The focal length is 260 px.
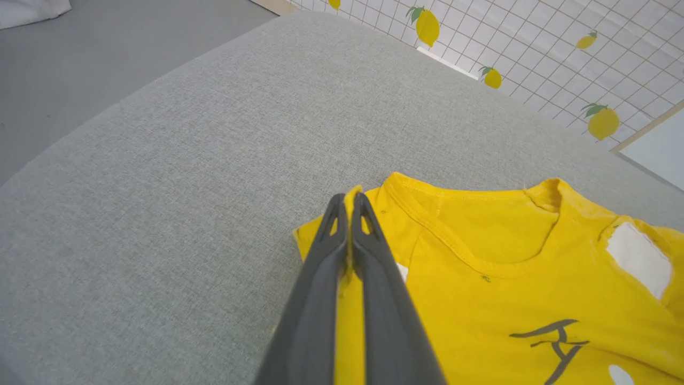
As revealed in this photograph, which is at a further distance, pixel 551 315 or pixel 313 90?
pixel 313 90

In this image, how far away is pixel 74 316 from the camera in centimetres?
14.7

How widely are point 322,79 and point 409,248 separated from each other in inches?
8.01

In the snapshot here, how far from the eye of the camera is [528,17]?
0.649 metres

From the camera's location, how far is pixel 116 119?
23.0cm

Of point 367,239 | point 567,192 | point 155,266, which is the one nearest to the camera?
point 367,239

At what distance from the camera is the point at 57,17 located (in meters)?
0.801

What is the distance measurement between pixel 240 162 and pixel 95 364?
0.503ft

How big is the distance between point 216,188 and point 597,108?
3.228 ft

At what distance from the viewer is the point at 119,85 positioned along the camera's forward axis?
0.708 meters

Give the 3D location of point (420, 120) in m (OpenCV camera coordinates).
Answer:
(0.087, -0.067, 0.279)

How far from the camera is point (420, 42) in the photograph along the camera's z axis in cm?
82.3

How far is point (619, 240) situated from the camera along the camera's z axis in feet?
0.755

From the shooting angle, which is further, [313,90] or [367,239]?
[313,90]

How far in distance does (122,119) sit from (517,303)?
360mm

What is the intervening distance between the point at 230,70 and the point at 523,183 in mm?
329

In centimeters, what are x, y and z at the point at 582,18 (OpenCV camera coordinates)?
(59.0, -39.8, 59.7)

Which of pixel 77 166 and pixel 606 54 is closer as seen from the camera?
pixel 77 166

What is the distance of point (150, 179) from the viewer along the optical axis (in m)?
0.197

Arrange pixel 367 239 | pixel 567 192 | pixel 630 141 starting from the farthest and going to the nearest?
pixel 630 141 → pixel 567 192 → pixel 367 239

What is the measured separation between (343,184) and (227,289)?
113mm

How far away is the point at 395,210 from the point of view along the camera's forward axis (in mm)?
213

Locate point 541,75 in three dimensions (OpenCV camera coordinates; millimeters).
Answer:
(573, -304, 720)
